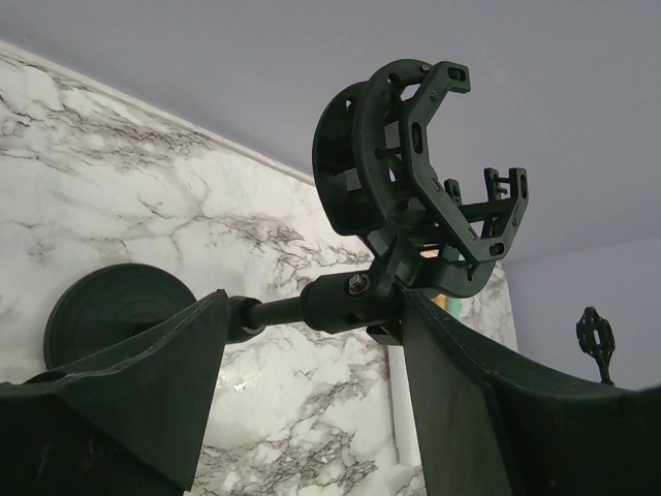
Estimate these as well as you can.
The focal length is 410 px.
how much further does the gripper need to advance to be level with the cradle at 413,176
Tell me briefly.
3.0 cm.
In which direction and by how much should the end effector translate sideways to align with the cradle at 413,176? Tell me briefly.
Roughly 3.5 cm to the right.
